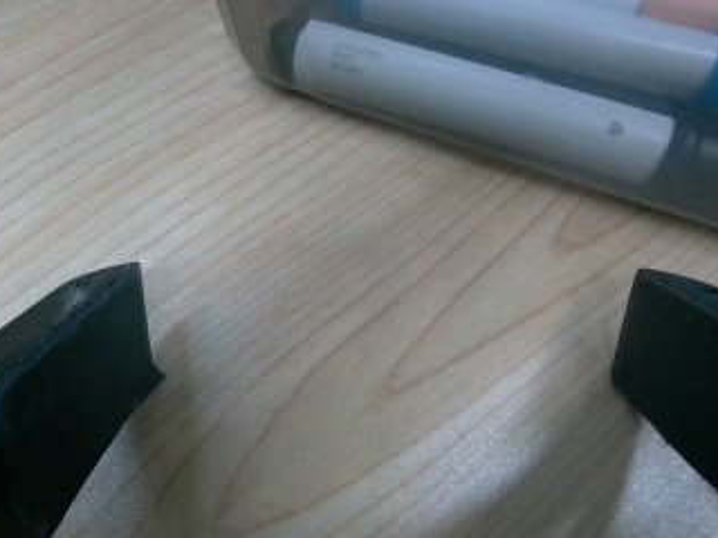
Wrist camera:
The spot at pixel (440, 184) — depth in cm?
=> ~11.7 cm
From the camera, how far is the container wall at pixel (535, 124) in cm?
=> ~10.5 cm
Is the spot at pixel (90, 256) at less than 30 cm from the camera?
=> yes
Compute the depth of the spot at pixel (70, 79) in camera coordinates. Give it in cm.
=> ~12.7 cm
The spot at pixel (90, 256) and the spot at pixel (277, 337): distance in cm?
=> ~4.6 cm
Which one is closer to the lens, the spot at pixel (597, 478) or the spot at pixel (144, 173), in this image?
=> the spot at pixel (597, 478)
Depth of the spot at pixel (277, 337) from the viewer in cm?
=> ~10.0 cm
